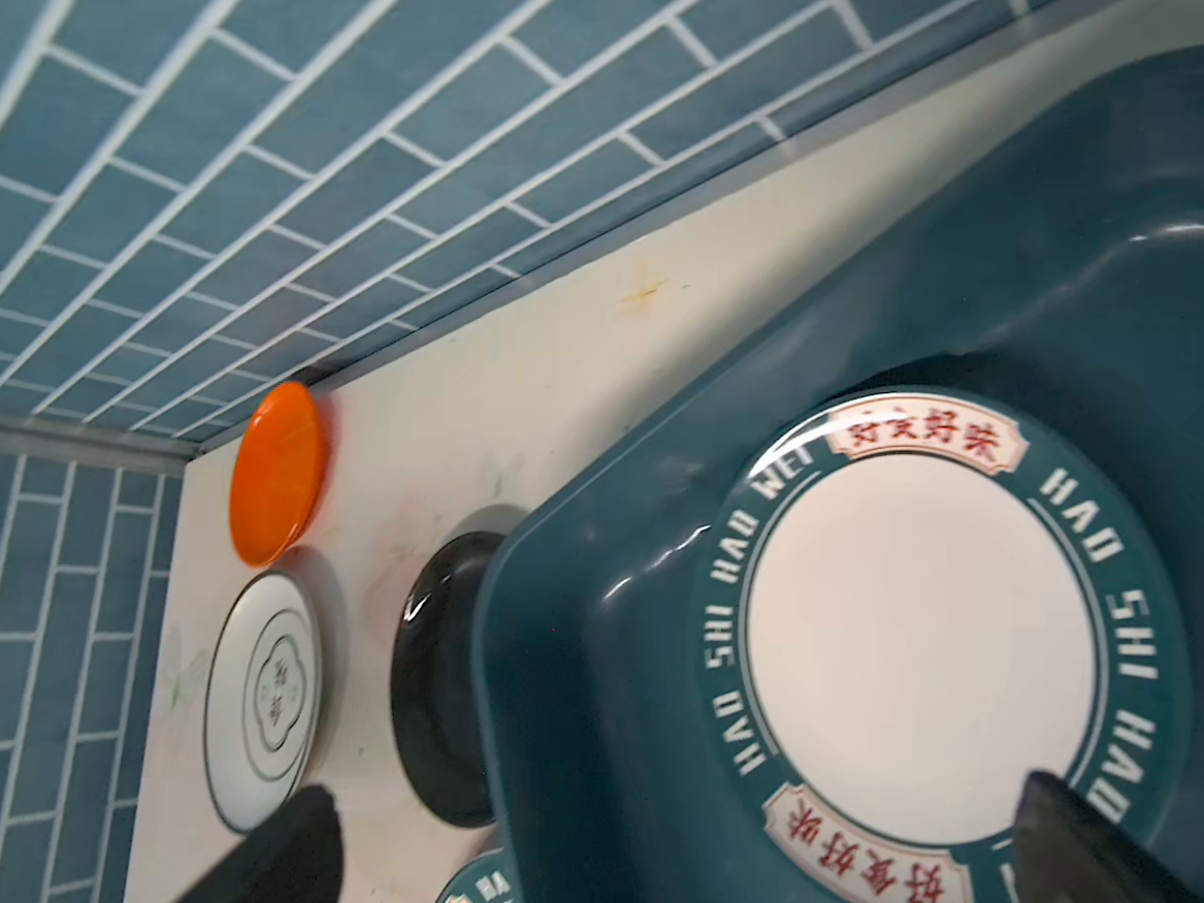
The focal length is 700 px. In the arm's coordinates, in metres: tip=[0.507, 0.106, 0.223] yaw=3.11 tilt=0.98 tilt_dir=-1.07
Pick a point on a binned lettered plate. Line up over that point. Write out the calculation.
Binned lettered plate: pixel (934, 609)
Spot straight below the gripper: (991, 727)
Error right in the picture ≈ -0.014 m
Error up in the picture ≈ 0.037 m
Picture right, in the arm's axes = (cos(yaw), sin(yaw)) = (cos(3.11), sin(3.11)) = (-1.000, 0.032)
Picture up, in the arm's axes = (-sin(yaw), cos(yaw)) = (-0.032, -1.000)
Move = error right · picture right + error up · picture up = -0.014 · (-1.000, 0.032) + 0.037 · (-0.032, -1.000) = (0.013, -0.037) m
Target = tip + move = (0.507, 0.106) + (0.013, -0.037) = (0.520, 0.069) m
Length of the move = √(0.013² + (-0.037)²) = 0.039 m
Already lined up (within 0.02 m)? 0.039 ≥ 0.02, so no
